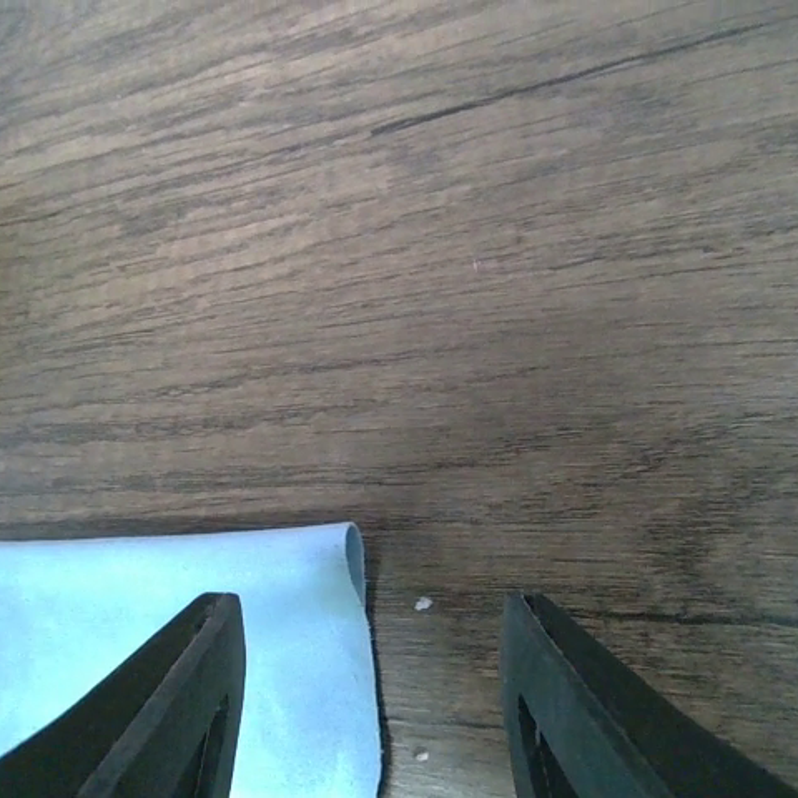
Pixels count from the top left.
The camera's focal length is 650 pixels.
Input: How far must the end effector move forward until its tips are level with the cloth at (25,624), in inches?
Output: 1.8 inches.
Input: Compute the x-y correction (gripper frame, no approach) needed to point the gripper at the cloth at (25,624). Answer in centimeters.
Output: 8.4 centimeters left, 4.5 centimeters down.
